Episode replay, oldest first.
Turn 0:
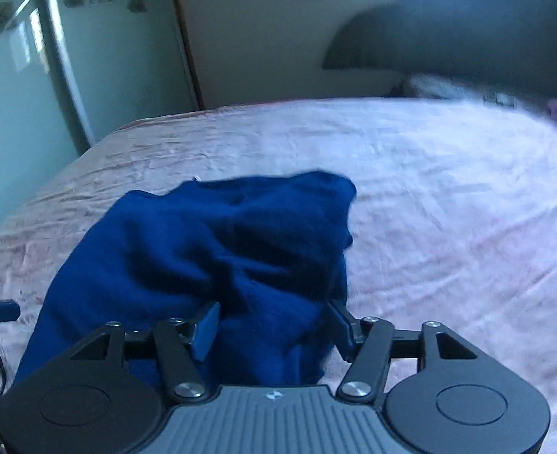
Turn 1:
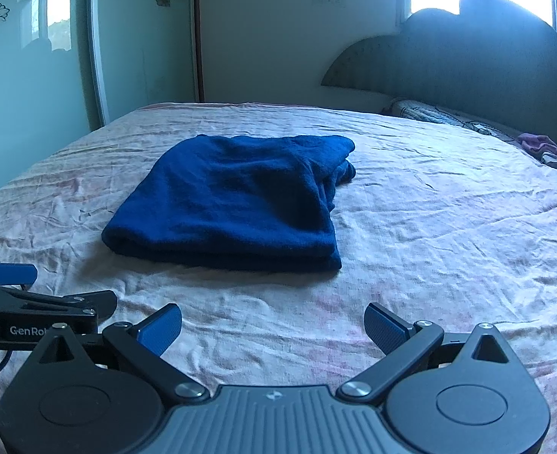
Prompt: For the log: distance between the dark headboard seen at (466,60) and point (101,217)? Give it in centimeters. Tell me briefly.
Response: That's roughly 168.5 centimetres.

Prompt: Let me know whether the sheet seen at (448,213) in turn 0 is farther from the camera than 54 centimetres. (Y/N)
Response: N

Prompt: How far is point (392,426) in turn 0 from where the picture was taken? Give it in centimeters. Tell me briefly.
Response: It's roughly 4.2 centimetres from the lens.

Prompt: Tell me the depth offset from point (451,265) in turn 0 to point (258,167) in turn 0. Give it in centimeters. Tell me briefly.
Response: Looks like 17.1 centimetres.

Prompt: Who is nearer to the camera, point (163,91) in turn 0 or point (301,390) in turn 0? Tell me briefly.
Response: It's point (301,390) in turn 0.

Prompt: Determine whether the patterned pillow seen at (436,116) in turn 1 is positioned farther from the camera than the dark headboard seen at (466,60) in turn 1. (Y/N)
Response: N

